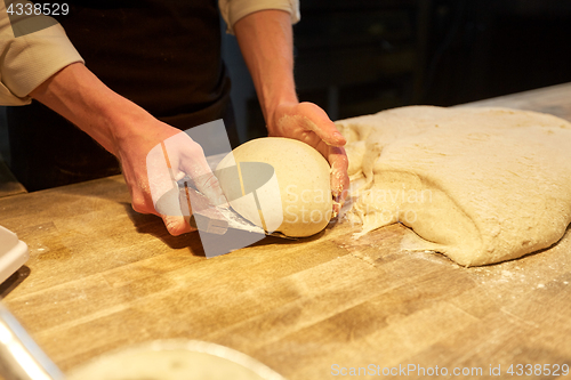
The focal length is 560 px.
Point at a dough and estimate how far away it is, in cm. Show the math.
Location: (281, 191)
Edges: (224, 158), (331, 212)
Size in pixels = √((331 - 224)² + (212 - 158)²) = 120 px
Actual size ≈ 16.3 cm
Distance = focal length · actual size / size in pixels = 560 · 16.3 / 120 = 76.1 cm
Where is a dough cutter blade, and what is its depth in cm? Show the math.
Location: (215, 215)
Edges: (179, 197), (296, 239)
Size in pixels = √((296 - 179)² + (239 - 197)²) = 124 px
Actual size ≈ 15.7 cm
Distance = focal length · actual size / size in pixels = 560 · 15.7 / 124 = 70.9 cm
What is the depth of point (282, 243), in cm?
76.2
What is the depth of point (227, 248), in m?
0.745
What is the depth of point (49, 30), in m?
0.748
